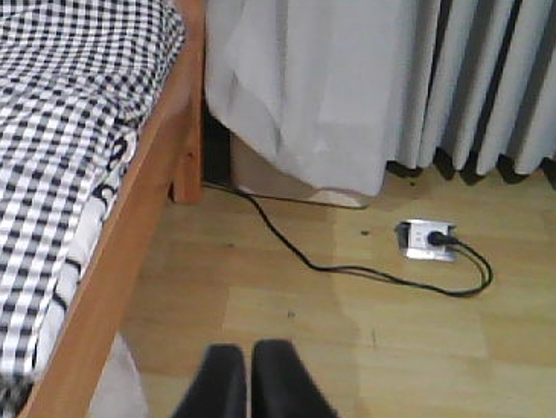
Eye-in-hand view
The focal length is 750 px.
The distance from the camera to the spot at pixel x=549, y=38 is 1.70m.
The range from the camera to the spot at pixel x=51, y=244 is 0.75m.
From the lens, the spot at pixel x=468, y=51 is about 1.75m away.
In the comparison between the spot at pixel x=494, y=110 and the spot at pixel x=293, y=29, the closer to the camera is the spot at pixel x=293, y=29.
